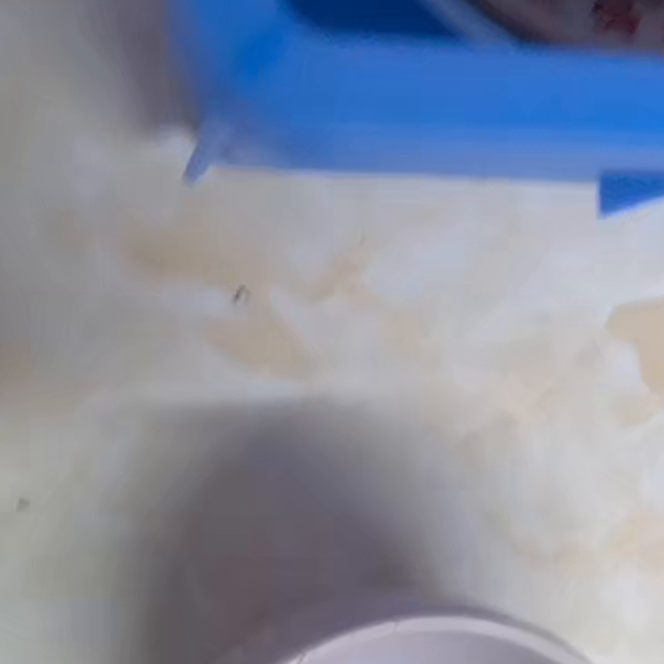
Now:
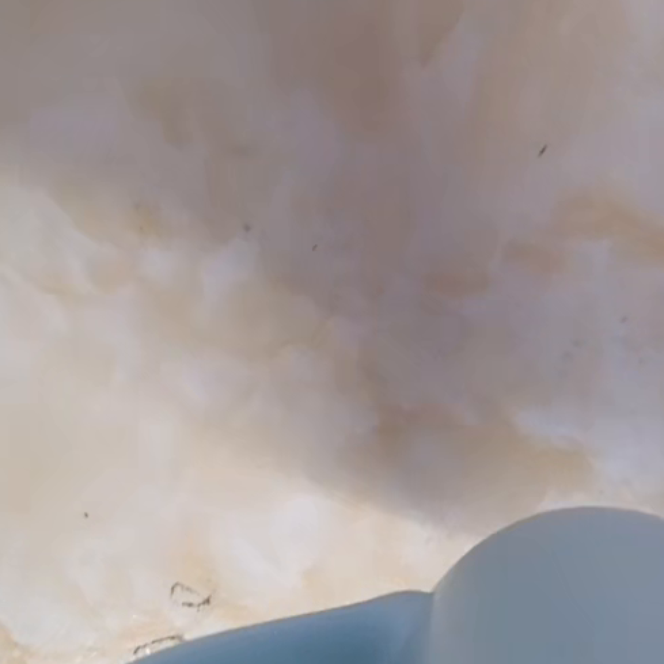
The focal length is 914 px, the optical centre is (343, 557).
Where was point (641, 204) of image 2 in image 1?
out of view
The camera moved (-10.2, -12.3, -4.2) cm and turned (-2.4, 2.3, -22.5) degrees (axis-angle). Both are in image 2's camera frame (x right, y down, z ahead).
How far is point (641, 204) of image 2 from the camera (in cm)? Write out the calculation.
Same point in image 1: out of view, so can't triangulate
Depth ≈ 20.1 cm
